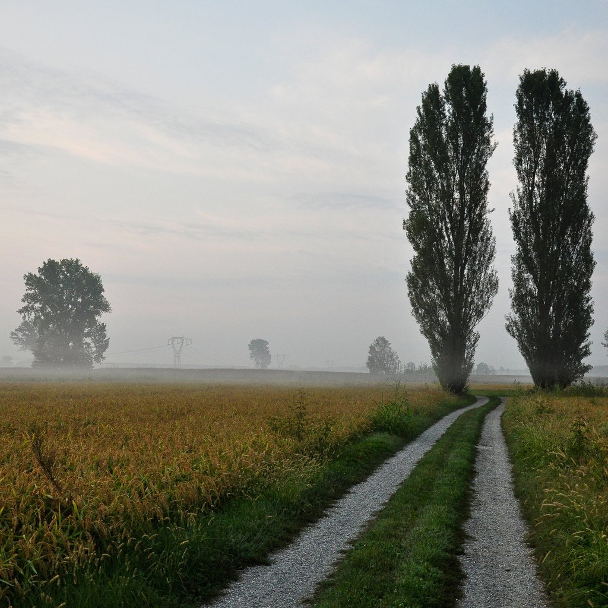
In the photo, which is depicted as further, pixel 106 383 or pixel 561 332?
pixel 106 383

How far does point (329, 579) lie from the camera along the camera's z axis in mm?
6438

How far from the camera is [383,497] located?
10430 millimetres

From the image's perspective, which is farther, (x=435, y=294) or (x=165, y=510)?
(x=435, y=294)

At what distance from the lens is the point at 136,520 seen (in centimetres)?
721

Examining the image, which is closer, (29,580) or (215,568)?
(29,580)

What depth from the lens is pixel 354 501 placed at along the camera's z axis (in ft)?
33.6

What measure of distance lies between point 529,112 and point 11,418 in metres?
40.1

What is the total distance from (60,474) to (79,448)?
275 cm

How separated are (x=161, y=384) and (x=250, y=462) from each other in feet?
125

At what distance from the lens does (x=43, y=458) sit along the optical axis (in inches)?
289

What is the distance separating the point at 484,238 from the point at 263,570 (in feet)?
114

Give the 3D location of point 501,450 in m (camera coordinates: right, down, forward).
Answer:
(6.02, 4.48, 16.19)

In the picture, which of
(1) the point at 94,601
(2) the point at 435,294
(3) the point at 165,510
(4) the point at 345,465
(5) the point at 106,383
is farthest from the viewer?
(5) the point at 106,383

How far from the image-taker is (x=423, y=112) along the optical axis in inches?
1523

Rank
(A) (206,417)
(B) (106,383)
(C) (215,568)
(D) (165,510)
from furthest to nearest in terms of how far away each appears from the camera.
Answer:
1. (B) (106,383)
2. (A) (206,417)
3. (D) (165,510)
4. (C) (215,568)

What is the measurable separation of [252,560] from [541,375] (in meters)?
36.4

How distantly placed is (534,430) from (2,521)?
13.6m

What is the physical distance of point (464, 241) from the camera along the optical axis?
37562 millimetres

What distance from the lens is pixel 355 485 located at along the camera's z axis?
1154 centimetres

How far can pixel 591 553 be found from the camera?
20.9ft

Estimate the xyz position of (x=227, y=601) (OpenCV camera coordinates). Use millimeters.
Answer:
(-865, 3349, 5969)

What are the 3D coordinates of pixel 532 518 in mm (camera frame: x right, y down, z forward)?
(3929, 3685, 9109)
